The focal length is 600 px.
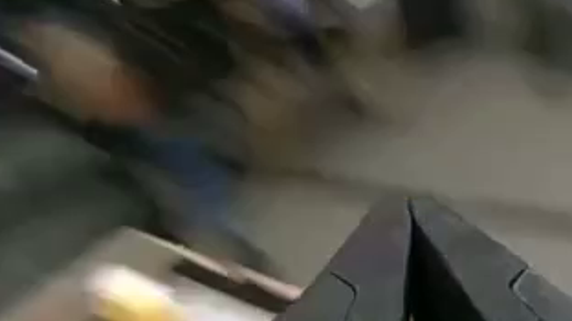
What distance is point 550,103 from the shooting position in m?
2.579

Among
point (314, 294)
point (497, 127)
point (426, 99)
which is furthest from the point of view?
point (426, 99)

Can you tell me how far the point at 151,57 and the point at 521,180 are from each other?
1.711 metres

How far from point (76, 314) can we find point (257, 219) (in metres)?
1.726

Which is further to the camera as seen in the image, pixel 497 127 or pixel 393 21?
pixel 393 21

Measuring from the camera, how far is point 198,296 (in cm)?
74.9

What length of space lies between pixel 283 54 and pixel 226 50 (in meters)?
0.298

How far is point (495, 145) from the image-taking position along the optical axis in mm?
2420

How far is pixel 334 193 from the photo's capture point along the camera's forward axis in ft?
8.181

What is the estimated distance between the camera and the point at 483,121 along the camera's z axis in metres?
2.629

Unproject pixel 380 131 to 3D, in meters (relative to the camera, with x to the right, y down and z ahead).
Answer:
(0.469, -0.146, 2.882)

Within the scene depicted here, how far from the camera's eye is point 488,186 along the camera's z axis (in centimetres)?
219.1

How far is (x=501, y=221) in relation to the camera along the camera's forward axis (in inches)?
78.16

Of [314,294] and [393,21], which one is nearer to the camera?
[314,294]

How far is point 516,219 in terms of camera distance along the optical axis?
1.967 m

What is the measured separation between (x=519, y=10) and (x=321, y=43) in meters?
1.042

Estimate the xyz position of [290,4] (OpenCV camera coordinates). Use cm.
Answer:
(2.9, -78.7, 296.5)

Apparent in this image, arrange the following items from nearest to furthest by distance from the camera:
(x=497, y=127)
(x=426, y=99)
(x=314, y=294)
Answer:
(x=314, y=294) < (x=497, y=127) < (x=426, y=99)

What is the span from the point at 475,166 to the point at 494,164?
0.241 feet

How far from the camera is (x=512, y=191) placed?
6.901 ft

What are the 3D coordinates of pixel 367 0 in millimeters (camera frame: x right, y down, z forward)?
(439, -853, 3093)

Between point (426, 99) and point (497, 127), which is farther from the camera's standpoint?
point (426, 99)
